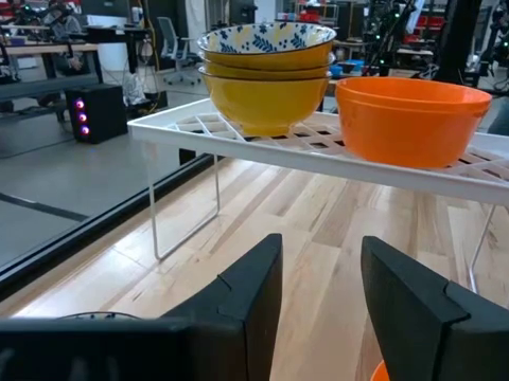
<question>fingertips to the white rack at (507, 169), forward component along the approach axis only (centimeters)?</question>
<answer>16.8 centimetres in the pointing direction.</answer>
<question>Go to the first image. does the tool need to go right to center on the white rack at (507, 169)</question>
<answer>yes</answer>
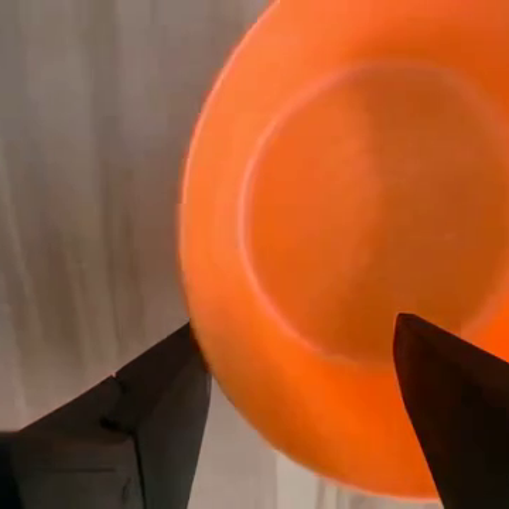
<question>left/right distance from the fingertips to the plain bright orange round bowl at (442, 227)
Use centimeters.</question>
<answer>Something like 4.5 centimetres right.</answer>
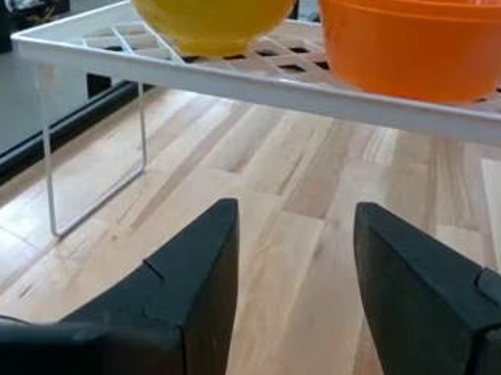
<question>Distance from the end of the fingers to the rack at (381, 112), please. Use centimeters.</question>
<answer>About 14.8 centimetres from the rack at (381, 112).</answer>
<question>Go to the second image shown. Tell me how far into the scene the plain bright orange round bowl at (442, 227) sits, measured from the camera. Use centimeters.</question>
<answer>The camera is 13.9 centimetres from the plain bright orange round bowl at (442, 227).</answer>
